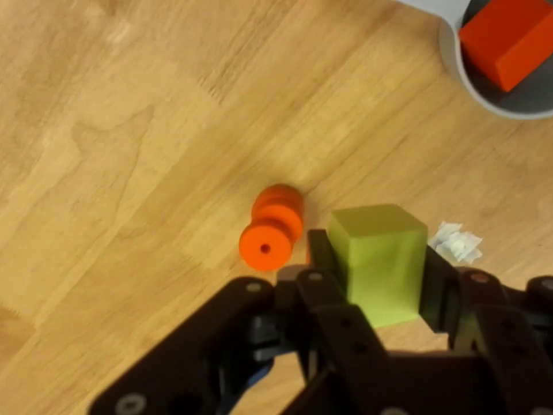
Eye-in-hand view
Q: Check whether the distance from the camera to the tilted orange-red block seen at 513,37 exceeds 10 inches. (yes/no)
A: No.
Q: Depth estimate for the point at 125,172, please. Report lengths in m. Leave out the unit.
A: 0.319
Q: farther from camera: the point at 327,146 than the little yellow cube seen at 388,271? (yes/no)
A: Yes.
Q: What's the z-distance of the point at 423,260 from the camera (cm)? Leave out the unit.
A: 14.1
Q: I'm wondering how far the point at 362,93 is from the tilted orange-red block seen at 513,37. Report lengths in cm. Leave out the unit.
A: 10.4
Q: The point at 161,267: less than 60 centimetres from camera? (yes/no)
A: Yes.
